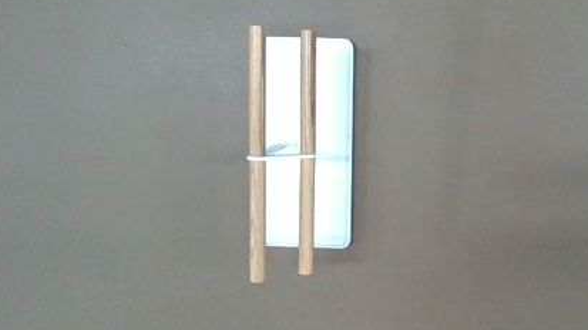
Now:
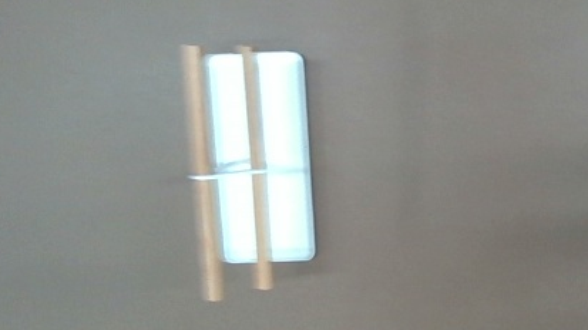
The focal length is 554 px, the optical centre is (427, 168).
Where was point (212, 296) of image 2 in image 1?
[254, 278]
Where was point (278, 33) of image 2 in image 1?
[331, 19]
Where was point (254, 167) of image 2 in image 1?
[303, 151]
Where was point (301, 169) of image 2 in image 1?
[344, 157]
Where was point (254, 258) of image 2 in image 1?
[295, 242]
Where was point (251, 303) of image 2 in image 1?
[287, 287]
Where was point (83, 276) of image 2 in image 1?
[119, 247]
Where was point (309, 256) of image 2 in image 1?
[345, 244]
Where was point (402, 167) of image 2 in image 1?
[444, 162]
